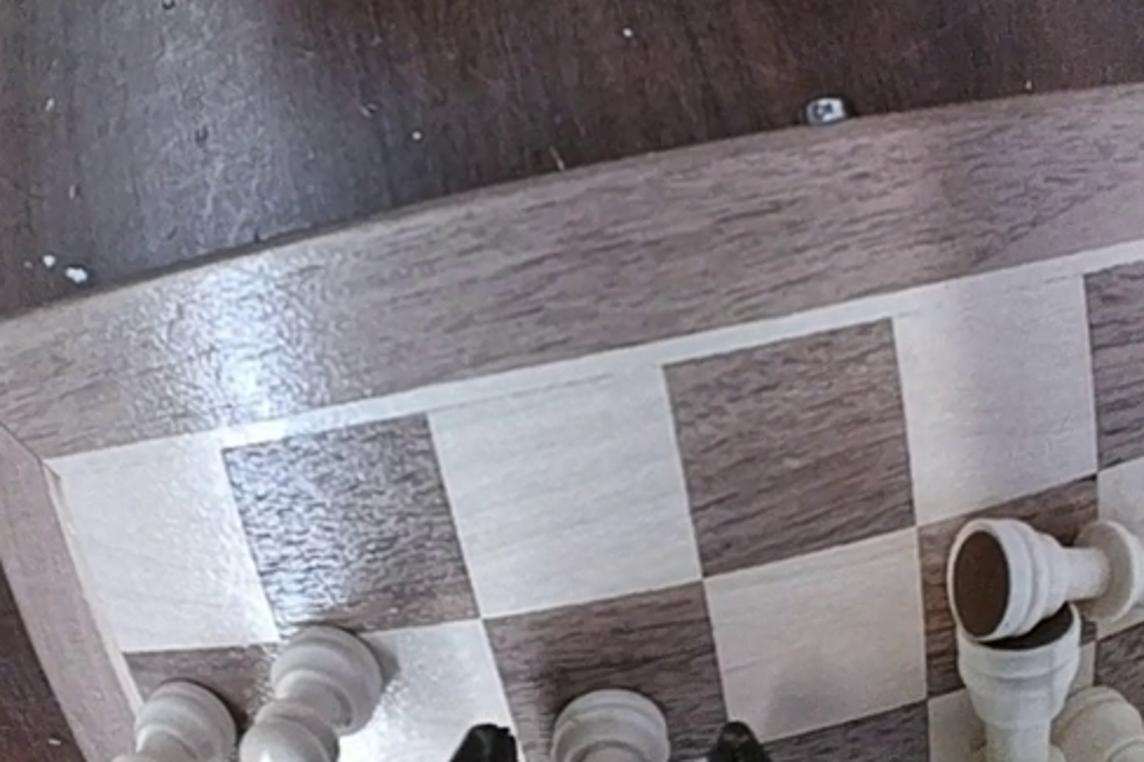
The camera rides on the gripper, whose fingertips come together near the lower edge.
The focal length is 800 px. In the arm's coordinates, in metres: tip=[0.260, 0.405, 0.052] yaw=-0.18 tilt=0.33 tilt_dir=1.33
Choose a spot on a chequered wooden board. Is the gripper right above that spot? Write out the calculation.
Chequered wooden board: pixel (709, 524)
Spot straight below the gripper: (610, 757)
Offset right in the picture ~ 0.013 m
Offset up in the picture ~ 0.028 m
Picture right, in the arm's axes = (cos(yaw), sin(yaw)) = (cos(-0.18), sin(-0.18)) = (0.984, -0.179)
Picture up, in the arm's axes = (-sin(yaw), cos(yaw)) = (0.179, 0.984)
Move = offset right * picture right + offset up * picture up = 0.013 * (0.984, -0.179) + 0.028 * (0.179, 0.984) = (0.018, 0.025) m
Target = tip + move = (0.260, 0.405) + (0.018, 0.025) = (0.278, 0.430) m
Distance to move = sqrt(0.018**2 + 0.025**2) = 0.031 m
Lined up (within 0.02 m)? 0.031 >= 0.02, so no
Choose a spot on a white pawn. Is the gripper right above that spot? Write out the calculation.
White pawn: pixel (181, 725)
Spot straight below the gripper: (610, 757)
Offset right in the picture ~ -0.064 m
Offset up in the picture ~ -0.002 m
Picture right, in the arm's axes = (cos(yaw), sin(yaw)) = (cos(-0.18), sin(-0.18)) = (0.984, -0.179)
Picture up, in the arm's axes = (-sin(yaw), cos(yaw)) = (0.179, 0.984)
Move = offset right * picture right + offset up * picture up = -0.064 * (0.984, -0.179) + (-0.002) * (0.179, 0.984) = (-0.063, 0.009) m
Target = tip + move = (0.260, 0.405) + (-0.063, 0.009) = (0.197, 0.414) m
Distance to move = sqrt((-0.063)**2 + 0.009**2) = 0.064 m
Lined up (within 0.02 m)? 0.064 >= 0.02, so no
